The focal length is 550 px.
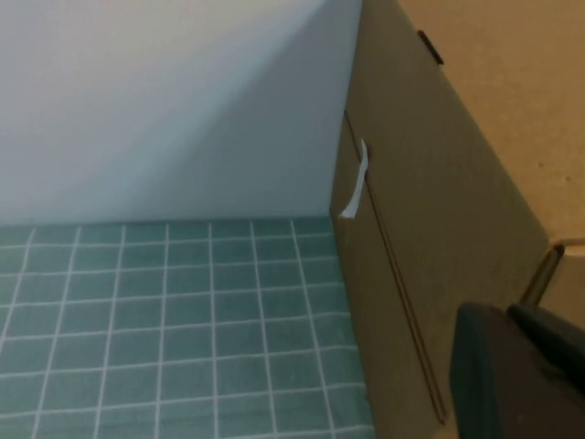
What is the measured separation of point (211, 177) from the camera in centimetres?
64.2

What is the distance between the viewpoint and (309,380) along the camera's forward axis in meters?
0.52

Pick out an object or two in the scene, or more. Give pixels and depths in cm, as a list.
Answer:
- wall (165, 91): 56.5 cm

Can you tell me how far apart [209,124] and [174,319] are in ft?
0.68

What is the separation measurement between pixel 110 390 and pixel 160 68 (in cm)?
30.8

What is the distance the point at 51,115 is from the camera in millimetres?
573

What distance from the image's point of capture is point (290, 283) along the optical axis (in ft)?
2.01

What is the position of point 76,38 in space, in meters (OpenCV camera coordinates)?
(-0.202, -0.173, 0.521)

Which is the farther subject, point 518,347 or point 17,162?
point 17,162

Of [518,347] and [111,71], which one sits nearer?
[518,347]

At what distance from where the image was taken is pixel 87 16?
50.7cm

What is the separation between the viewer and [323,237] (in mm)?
671

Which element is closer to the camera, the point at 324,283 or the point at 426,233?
the point at 426,233

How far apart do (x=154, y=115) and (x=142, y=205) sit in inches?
4.93

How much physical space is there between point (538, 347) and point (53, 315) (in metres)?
0.56

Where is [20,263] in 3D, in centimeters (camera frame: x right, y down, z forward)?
(-30.6, 4.4, 62.7)

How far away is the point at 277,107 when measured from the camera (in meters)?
0.59

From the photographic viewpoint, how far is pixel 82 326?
22.15 inches
